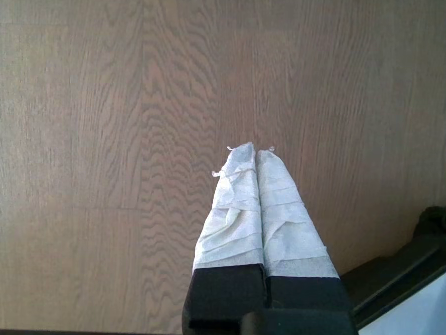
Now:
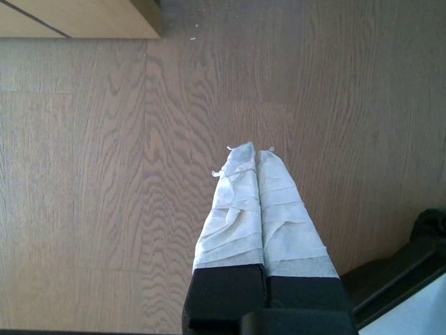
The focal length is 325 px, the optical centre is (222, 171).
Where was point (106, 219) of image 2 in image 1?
[104, 155]
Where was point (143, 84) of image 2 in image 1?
[140, 14]
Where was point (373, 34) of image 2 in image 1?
out of view
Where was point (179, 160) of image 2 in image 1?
[178, 92]
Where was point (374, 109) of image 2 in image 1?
[376, 35]
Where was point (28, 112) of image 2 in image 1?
[24, 45]
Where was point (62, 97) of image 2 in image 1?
[58, 29]
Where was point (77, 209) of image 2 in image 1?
[74, 145]
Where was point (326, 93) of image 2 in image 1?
[327, 19]
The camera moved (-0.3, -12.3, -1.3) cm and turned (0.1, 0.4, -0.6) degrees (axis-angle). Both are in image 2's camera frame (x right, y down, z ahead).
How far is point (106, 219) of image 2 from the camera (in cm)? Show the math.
Match in image 1: (104, 155)
Lens distortion: small
Corrected for the turn = (104, 155) rotated by (-0.1, -0.4, 0.6) degrees = (102, 154)
Shift in y = 154 − 219 = -65 px
Pixels from centre = 154 − 171 = -17 px
Depth = (focal length × move down − pixels from centre × move ahead) ÷ shift = (325 × (-12.3) − (-17) × (-1.3)) ÷ (-65) = (-3997.5 − 22.1) ÷ (-65) = -4019.6 ÷ (-65) = 61.8 cm
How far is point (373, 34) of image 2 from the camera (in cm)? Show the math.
Match in image 1: out of view, so can't triangulate
Depth ≈ 56.0 cm
